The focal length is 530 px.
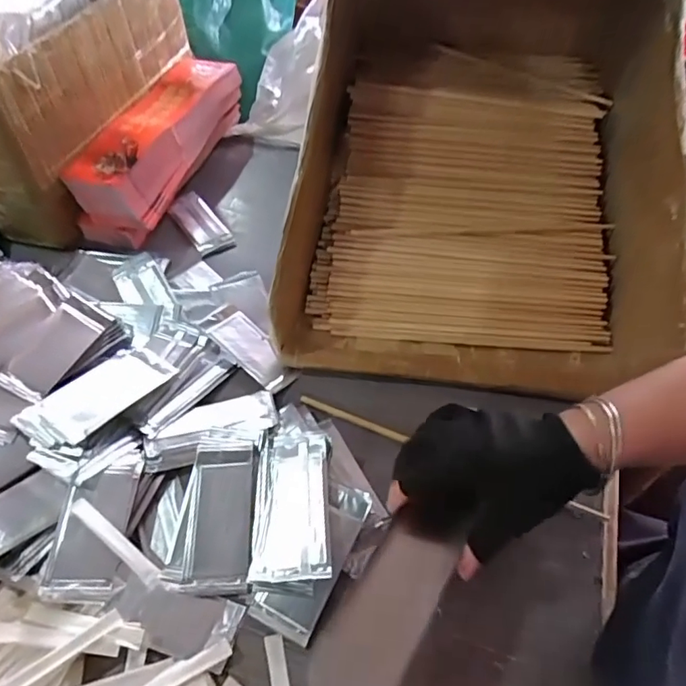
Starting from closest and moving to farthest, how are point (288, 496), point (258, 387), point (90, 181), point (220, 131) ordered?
point (288, 496) < point (258, 387) < point (90, 181) < point (220, 131)

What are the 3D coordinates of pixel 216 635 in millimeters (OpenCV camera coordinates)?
(-97, 225, 403)

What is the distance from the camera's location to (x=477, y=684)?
38.1cm

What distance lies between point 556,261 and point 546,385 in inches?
5.65

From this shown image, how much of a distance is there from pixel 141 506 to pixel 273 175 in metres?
0.545

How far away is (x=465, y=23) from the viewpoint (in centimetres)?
74.7

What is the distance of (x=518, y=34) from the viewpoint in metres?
0.736

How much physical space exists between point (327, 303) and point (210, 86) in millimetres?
415

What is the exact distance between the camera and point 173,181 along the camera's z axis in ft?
2.242

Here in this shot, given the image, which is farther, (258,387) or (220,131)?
(220,131)

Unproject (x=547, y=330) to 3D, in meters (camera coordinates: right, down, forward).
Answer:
(0.219, -0.013, 0.564)

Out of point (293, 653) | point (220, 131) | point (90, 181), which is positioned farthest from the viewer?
point (220, 131)

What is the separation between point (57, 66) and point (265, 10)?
54.9cm

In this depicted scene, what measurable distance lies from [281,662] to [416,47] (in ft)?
2.568

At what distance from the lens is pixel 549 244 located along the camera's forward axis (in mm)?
589

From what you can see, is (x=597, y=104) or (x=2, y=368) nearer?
(x=2, y=368)

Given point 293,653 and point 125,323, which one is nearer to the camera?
point 293,653

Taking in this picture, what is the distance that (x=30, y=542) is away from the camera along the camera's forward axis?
16.60 inches

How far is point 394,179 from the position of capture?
0.620m

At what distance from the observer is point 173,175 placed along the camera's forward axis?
27.00 inches

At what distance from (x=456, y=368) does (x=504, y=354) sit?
57 mm

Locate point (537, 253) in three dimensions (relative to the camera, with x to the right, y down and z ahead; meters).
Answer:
(0.216, -0.100, 0.585)

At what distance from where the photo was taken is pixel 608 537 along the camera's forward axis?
0.450 meters
